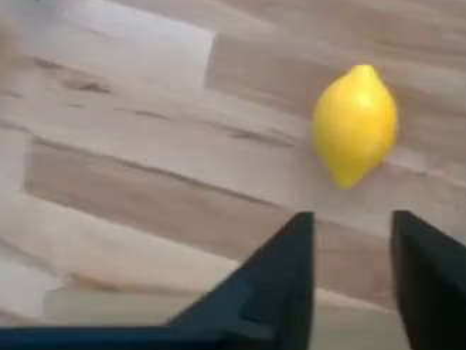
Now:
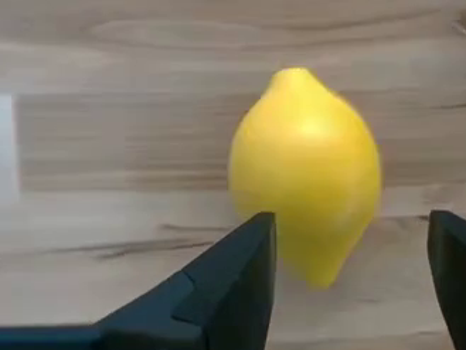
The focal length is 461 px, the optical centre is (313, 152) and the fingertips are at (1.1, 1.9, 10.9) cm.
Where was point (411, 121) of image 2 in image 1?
[431, 114]
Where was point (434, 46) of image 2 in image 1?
[460, 74]
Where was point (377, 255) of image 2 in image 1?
[380, 185]
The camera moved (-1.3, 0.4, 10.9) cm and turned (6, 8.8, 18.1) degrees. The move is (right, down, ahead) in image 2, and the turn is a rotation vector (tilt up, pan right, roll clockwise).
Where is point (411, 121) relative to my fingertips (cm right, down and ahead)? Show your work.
In image 1: (431, 114)
Lens distortion: small
Without the rotation = (431, 114) rotated by (-6, -8.8, -18.1) degrees = (349, 139)
Disparity in x = 349 - 411 = -62 px
Pixels from centre = 349 - 313 = 36 px
Depth = (focal length * move right - pixels from centre * move ahead) / disparity = (461 * (-1.3) - 36 * 10.9) / (-62) = (-599.3 - 392.4) / (-62) = -991.7 / (-62) = 16.0 cm
Right of the camera = (x - centre x) * depth / focal length = (411 - 313) * 16.0 / 461 = 3.4 cm
Down from the camera = (y - centre y) * depth / focal length = (121 - 152) * 16.0 / 461 = -1.1 cm
From the fingertips = (right, down, depth) - fingertips = (3.4, -1.1, 16.0) - (1.1, 1.9, 10.9) = (2.3, -3.0, 5.1) cm
Between the fingers? no
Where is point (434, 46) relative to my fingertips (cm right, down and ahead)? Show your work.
In image 1: (460, 74)
Lens distortion: small
Without the rotation = (460, 74) rotated by (-6, -8.8, -18.1) degrees = (362, 95)
Disparity in x = 362 - 434 = -72 px
Pixels from centre = 362 - 313 = 49 px
Depth = (focal length * move right - pixels from centre * move ahead) / disparity = (461 * (-1.3) - 49 * 10.9) / (-72) = (-599.3 - 534.1) / (-72) = -1133.4 / (-72) = 15.7 cm
Right of the camera = (x - centre x) * depth / focal length = (434 - 313) * 15.7 / 461 = 4.1 cm
Down from the camera = (y - centre y) * depth / focal length = (46 - 152) * 15.7 / 461 = -3.6 cm
From the fingertips = (right, down, depth) - fingertips = (4.1, -3.6, 15.7) - (1.1, 1.9, 10.9) = (3.0, -5.5, 4.8) cm
Between the fingers? no
